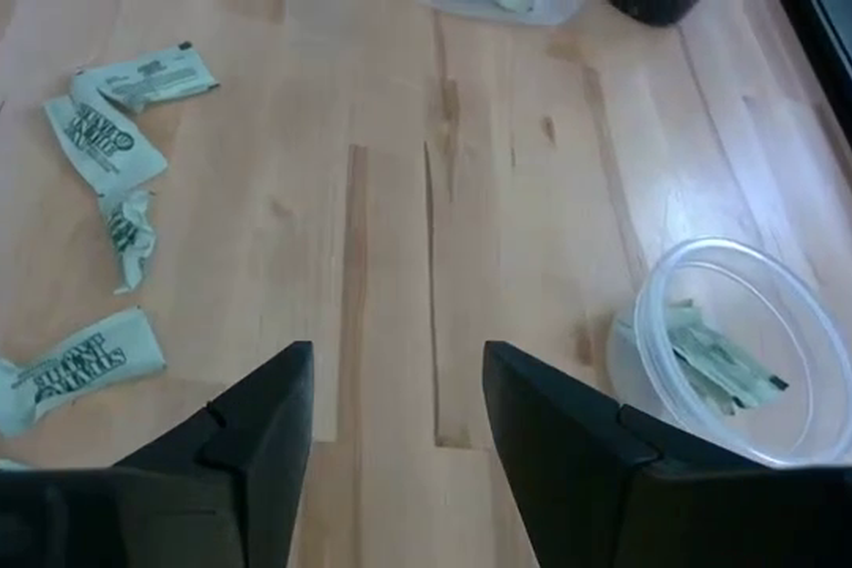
Question: If the robot must leave behind whichever item appears nearer the top of the photo, which of the packet at 109,354 or the small wrapper at 166,76 does it take?
Answer: the packet

Question: If this photo were mirrored side-to-side, on which side of centre would the small wrapper at 166,76 be: left or right?
Answer: right

Question: If this photo were flipped vertically, which side would the small wrapper at 166,76 be on, right or left?
Answer: left

